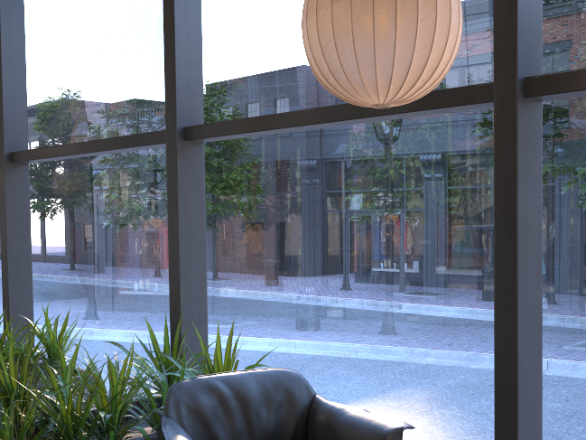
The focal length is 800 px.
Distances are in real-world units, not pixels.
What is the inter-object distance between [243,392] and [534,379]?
4.09 ft

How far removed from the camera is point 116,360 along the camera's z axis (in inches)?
170

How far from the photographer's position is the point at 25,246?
6.03 m

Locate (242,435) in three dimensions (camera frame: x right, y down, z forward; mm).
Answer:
(-225, 958, 3525)

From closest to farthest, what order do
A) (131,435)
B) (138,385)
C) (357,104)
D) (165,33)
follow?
1. (357,104)
2. (138,385)
3. (131,435)
4. (165,33)

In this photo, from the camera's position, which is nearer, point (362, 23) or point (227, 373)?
point (362, 23)

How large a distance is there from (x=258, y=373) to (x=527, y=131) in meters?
1.58

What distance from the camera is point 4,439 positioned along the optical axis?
10.3 ft

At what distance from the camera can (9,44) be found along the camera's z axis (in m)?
5.96

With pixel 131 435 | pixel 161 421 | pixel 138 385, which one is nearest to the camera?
pixel 161 421

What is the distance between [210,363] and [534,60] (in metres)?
2.06

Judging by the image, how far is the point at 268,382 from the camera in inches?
144

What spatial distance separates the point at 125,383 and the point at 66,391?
0.99 feet

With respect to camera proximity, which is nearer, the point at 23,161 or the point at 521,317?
the point at 521,317

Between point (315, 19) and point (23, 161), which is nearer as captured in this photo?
point (315, 19)

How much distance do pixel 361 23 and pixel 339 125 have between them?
5.57ft

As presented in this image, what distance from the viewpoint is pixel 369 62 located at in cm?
221

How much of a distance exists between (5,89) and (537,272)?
4.31 metres

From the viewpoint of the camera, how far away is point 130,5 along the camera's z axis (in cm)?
511

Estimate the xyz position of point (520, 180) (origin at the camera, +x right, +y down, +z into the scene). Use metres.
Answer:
(0.86, -0.15, 3.07)

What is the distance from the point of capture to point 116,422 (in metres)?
3.45

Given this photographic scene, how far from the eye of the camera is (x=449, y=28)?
2242mm

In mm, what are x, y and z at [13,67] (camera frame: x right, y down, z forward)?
(-2090, -1137, 5982)
